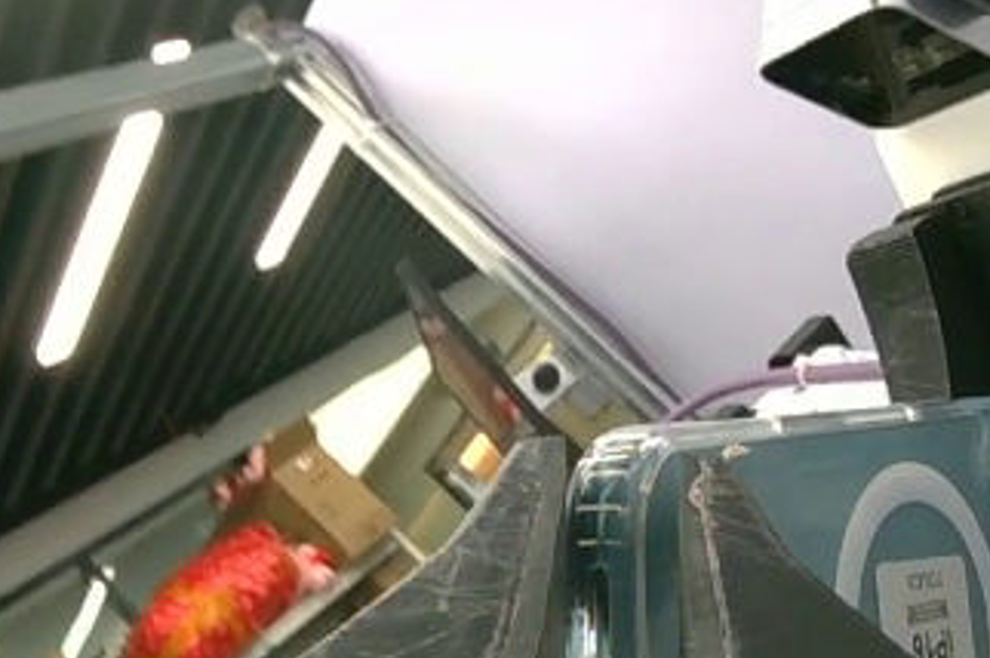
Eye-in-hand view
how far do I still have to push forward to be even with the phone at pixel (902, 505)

1.0 in

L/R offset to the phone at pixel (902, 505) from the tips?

right 1.8 in

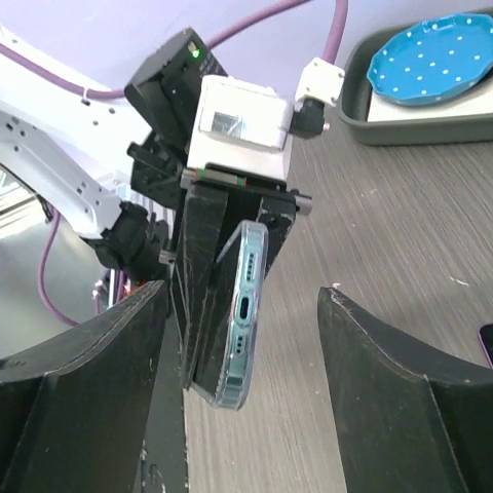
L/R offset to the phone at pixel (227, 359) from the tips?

left 0.2 in

